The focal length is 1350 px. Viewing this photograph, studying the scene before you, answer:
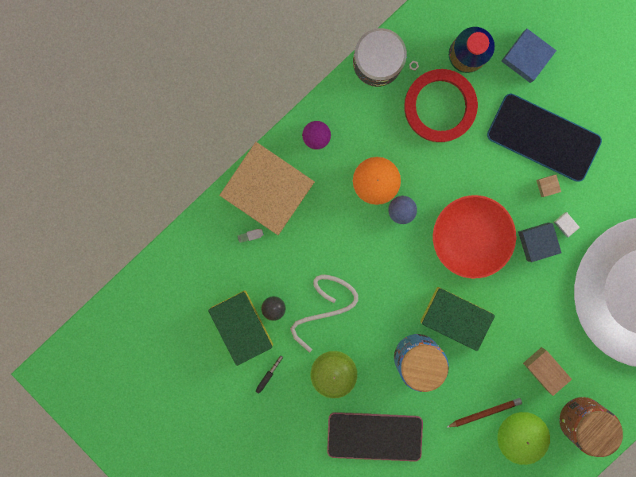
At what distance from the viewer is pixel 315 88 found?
6.664 ft

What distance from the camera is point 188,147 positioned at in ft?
9.736

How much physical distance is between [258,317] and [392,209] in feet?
0.840

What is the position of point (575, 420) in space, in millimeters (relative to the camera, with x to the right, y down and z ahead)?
(367, 259, 1933)

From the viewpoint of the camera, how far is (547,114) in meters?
2.024

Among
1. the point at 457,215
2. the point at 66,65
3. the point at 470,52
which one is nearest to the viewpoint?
the point at 470,52

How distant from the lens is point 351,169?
2034 mm

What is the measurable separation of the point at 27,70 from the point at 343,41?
2.280 ft

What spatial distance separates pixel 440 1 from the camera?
79.84 inches

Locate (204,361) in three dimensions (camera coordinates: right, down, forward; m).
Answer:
(-0.171, 0.185, 2.041)

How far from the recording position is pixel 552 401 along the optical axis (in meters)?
2.042

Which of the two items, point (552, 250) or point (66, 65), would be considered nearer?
point (552, 250)

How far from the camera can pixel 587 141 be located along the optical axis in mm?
2024

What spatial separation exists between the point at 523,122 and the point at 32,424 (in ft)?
4.794

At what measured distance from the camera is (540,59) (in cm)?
199.0

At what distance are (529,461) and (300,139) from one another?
1.919ft

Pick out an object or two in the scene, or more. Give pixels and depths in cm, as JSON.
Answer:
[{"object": "block", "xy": [529, 56], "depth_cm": 199.0}]
